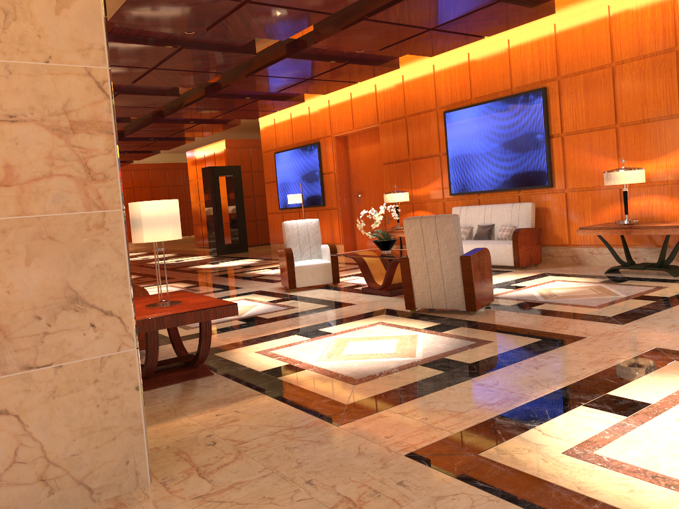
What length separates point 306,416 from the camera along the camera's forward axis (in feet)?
10.5

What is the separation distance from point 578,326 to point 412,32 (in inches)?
178

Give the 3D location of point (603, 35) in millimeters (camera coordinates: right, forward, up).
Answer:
(3486, 7752, 2581)

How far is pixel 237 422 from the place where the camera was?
321cm

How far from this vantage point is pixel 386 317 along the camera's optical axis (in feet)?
18.9

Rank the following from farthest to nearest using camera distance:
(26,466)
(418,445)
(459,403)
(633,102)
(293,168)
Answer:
(293,168), (633,102), (459,403), (418,445), (26,466)

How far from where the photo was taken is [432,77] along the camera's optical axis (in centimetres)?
1029

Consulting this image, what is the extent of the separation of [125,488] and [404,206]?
9101 millimetres

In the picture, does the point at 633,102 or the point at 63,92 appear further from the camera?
the point at 633,102

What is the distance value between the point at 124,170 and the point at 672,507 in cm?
2676

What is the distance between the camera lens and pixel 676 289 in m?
5.95

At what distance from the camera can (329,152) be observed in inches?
511

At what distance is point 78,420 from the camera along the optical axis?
7.80 feet

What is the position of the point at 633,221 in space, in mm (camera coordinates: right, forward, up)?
(3509, 7010, 111)

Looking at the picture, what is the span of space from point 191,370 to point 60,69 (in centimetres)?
250

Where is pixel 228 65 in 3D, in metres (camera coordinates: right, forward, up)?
(-1.61, 8.54, 2.40)

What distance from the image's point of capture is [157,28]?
691 centimetres

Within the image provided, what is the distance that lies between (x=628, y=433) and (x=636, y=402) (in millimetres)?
416

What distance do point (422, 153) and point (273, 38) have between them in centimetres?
417

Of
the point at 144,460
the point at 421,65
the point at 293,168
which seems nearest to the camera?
the point at 144,460

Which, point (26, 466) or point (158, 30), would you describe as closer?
point (26, 466)

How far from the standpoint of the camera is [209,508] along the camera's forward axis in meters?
2.30

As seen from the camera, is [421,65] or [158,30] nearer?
[158,30]
